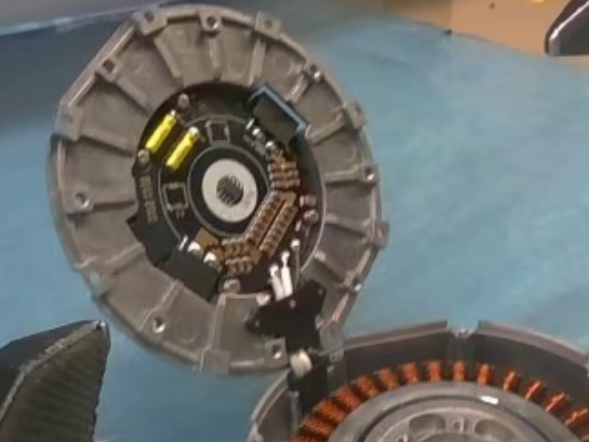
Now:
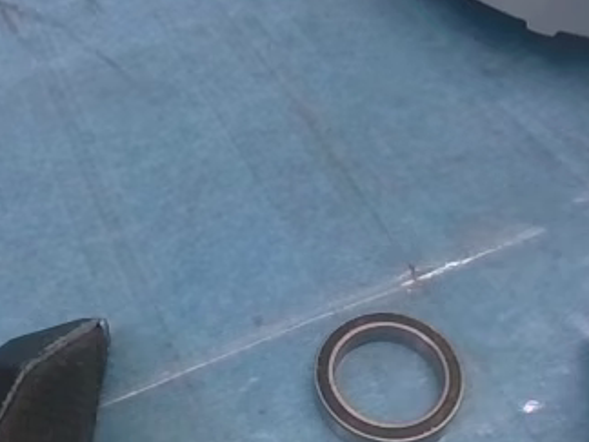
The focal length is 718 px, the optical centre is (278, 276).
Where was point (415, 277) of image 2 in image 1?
out of view
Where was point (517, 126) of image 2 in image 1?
out of view
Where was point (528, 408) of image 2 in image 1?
out of view
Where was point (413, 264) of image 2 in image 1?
out of view
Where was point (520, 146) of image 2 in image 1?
out of view
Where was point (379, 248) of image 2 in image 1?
out of view
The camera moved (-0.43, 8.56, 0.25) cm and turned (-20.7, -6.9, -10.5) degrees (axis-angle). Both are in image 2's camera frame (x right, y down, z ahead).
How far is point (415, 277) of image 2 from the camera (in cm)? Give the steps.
Match in image 1: out of view, so can't triangulate
Depth ~ 11.6 cm
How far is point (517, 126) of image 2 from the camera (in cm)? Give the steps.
Match in image 1: out of view, so can't triangulate
Depth ~ 13.6 cm
